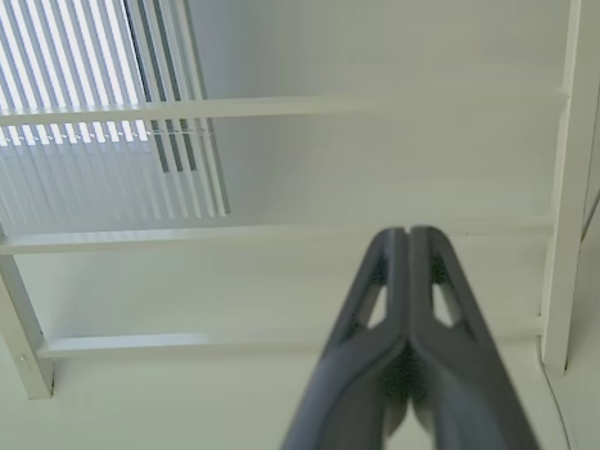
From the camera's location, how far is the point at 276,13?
954 millimetres

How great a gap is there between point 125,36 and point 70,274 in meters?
0.464

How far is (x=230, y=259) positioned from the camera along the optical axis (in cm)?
113.8

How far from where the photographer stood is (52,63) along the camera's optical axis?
3.144 ft

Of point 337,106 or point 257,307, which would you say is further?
point 257,307

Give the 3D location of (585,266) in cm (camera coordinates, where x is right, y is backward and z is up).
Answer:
(49.3, -103.0, -7.4)

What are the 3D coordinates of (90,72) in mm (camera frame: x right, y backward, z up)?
(-303, -960, 225)

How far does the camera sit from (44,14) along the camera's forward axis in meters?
0.913

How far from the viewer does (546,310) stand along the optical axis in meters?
0.957

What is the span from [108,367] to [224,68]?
545 millimetres

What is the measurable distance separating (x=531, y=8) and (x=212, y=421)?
2.744ft

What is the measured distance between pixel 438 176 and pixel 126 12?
0.552 meters

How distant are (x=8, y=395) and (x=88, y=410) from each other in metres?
0.148

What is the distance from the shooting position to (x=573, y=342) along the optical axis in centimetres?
100.6

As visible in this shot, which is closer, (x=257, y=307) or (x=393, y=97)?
(x=393, y=97)

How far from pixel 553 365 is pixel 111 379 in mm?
744

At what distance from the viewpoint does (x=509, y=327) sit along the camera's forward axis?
99.5 centimetres

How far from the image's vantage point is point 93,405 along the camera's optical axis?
1.123m

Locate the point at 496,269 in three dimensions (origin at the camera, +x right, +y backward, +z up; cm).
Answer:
(34.0, -104.9, -7.7)

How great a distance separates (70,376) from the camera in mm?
1143
